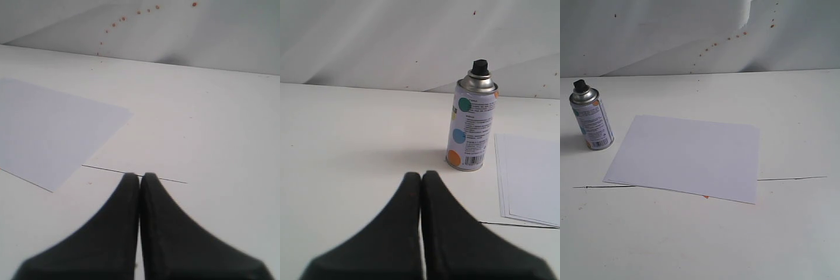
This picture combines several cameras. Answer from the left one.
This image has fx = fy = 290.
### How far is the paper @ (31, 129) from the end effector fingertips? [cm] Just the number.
37.1

